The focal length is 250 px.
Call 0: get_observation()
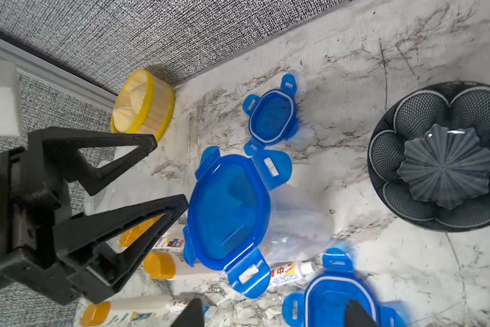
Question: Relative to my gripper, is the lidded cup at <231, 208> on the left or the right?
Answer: left

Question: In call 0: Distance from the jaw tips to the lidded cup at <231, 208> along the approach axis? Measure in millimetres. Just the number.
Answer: 109

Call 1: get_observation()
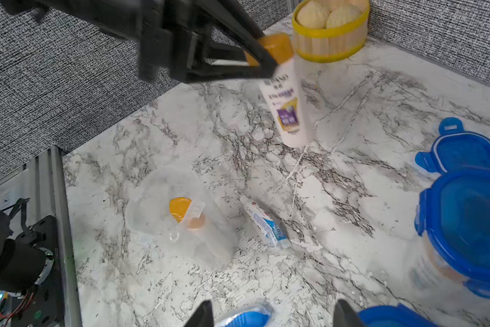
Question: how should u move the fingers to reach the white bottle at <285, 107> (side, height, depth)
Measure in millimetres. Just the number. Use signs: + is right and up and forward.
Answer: 9, 34, 176

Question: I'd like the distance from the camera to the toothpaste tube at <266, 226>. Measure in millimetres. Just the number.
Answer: 361

